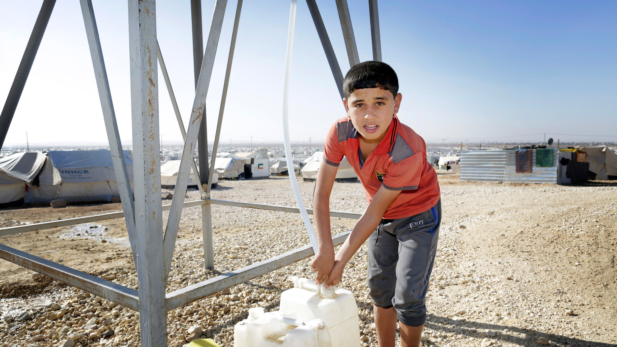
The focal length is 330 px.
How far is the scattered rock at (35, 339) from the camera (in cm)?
273.2
